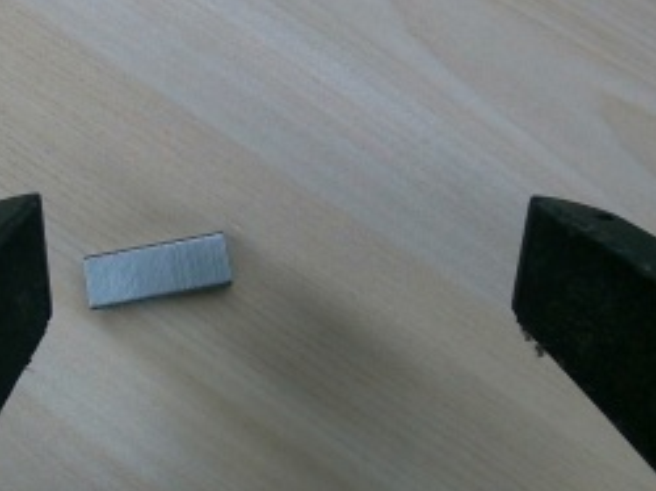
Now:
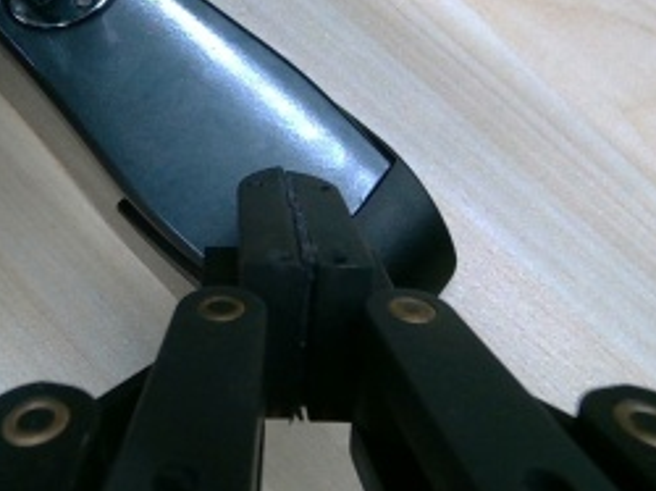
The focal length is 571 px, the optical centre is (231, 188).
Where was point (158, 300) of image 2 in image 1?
out of view
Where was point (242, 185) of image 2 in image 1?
out of view
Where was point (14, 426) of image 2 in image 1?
on the gripper
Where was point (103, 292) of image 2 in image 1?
out of view
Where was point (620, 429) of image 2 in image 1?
on the gripper
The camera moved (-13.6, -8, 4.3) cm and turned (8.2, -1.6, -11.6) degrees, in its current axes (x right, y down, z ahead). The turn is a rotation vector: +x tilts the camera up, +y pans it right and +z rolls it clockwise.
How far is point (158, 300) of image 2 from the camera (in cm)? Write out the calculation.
Match in image 1: out of view, so can't triangulate
Depth by eye ≈ 12.4 cm
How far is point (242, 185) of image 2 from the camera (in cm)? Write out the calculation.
Match in image 1: out of view, so can't triangulate
Depth by eye ≈ 10.0 cm
